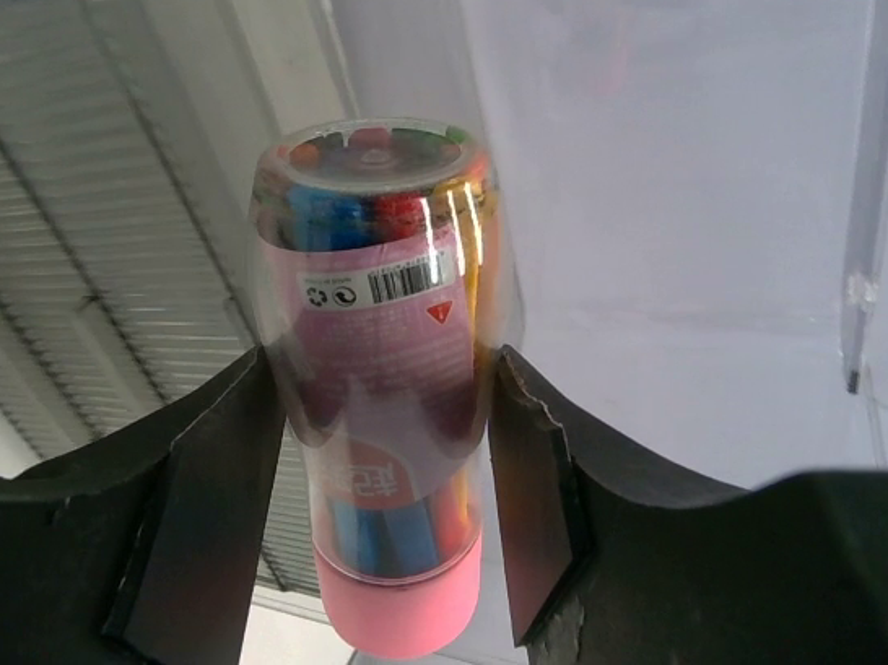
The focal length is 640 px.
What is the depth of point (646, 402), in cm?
34.0
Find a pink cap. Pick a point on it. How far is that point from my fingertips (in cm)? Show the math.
Where the fingertips would meet: pixel (386, 355), depth ≈ 14.9 cm
Pink cap: pixel (392, 623), depth ≈ 14.3 cm
Forward = object depth - fingertip depth = 14.3 - 14.9 = -0.6 cm
Right of the fingertips ≈ 0.2 cm
Down from the fingertips ≈ 6.0 cm
Total distance = sqrt(forward^2 + right^2 + down^2) = sqrt((-0.6)^2 + 0.2^2 + 6.0^2) = 6.0 cm
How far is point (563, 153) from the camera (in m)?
0.293
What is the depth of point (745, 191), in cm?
26.9
